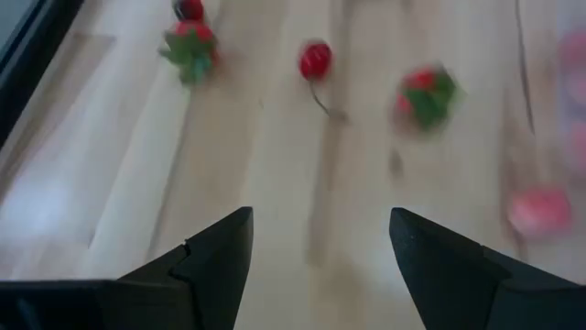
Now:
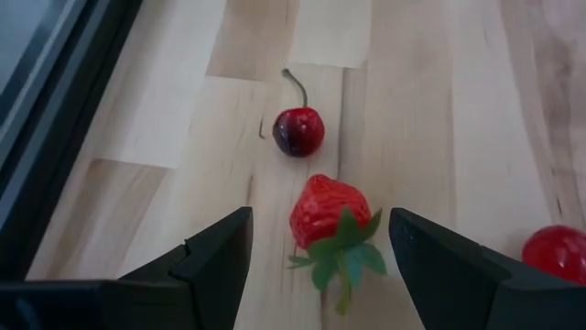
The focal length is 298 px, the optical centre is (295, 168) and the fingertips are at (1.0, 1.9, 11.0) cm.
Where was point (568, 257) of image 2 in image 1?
[313, 59]
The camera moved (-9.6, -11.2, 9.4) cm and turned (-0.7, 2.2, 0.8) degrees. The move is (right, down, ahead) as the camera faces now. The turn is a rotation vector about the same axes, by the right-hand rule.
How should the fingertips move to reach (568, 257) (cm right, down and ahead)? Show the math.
Same point in image 1: (313, 59)
Lens distortion: small
Corrected for the turn = (313, 59) rotated by (0.7, -2.2, -0.8) degrees = (300, 55)
Disparity in x = 300 - 568 = -268 px
Pixels from centre = 300 - 295 = 5 px
Depth = (focal length * move right - pixels from centre * move ahead) / disparity = (298 * (-9.6) - 5 * 9.4) / (-268) = (-2860.8 - 47) / (-268) = -2907.8 / (-268) = 10.9 cm
Right of the camera = (x - centre x) * depth / focal length = (568 - 295) * 10.9 / 298 = 10.0 cm
Down from the camera = (y - centre y) * depth / focal length = (257 - 168) * 10.9 / 298 = 3.3 cm
From the fingertips = (right, down, depth) - fingertips = (10.0, 3.3, 10.9) - (1.0, 1.9, 11.0) = (9.0, 1.4, -0.1) cm
Would closing now pinch that exact spot? no
